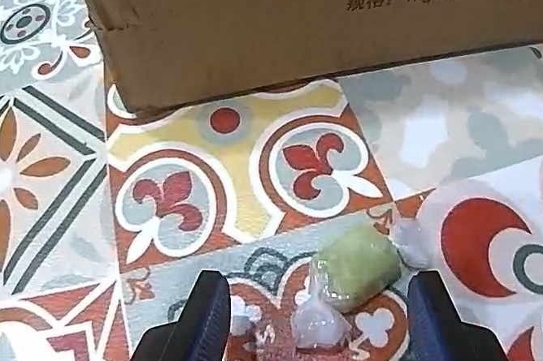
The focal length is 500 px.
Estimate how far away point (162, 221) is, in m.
0.157
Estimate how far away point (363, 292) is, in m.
0.139
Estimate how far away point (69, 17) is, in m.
0.221
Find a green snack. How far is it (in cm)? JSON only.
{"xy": [358, 263], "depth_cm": 14.1}
